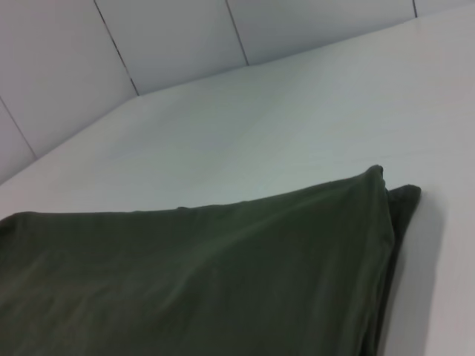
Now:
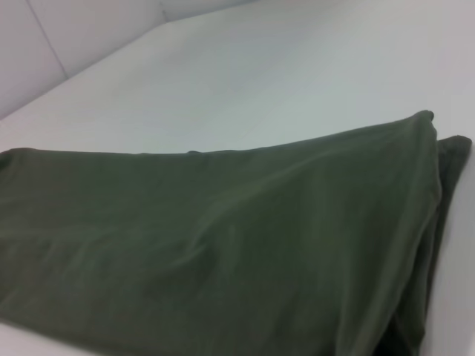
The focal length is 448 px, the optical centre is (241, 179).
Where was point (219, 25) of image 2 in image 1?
[187, 98]
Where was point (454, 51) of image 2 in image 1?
[415, 126]
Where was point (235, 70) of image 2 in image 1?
[203, 148]
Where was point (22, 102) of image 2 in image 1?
out of view
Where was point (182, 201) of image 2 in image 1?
[147, 309]
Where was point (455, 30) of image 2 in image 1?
[414, 102]
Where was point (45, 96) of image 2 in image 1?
[12, 181]
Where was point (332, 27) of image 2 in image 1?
[296, 100]
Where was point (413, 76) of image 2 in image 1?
[377, 155]
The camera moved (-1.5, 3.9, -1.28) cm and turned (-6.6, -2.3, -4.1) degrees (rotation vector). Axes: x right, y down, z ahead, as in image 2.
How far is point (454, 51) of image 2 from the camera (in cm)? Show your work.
Same point in image 1: (415, 126)
Lens distortion: small
With the camera's turn undone = (415, 126) rotated by (6.6, 2.3, 4.1) degrees = (445, 85)
Shift in y = 85 - 51 = 34 px
Pixels from centre = 85 - 179 = -94 px
Depth = (focal length × move down - pixels from centre × move ahead) / shift = (448 × 3.9 - (-94) × (-1.28)) / 34 = (1747.2 - 120.32) / 34 = 1626.88 / 34 = 47.8 cm
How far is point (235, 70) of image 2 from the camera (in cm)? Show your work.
Same point in image 1: (203, 148)
Lens distortion: small
With the camera's turn undone = (203, 148) rotated by (6.6, 2.3, 4.1) degrees = (225, 94)
Shift in y = 94 - 70 = 24 px
Pixels from centre = 94 - 179 = -85 px
Depth = (focal length × move down - pixels from centre × move ahead) / shift = (448 × 3.9 - (-85) × (-1.28)) / 24 = (1747.2 - 108.8) / 24 = 1638.4 / 24 = 68.3 cm
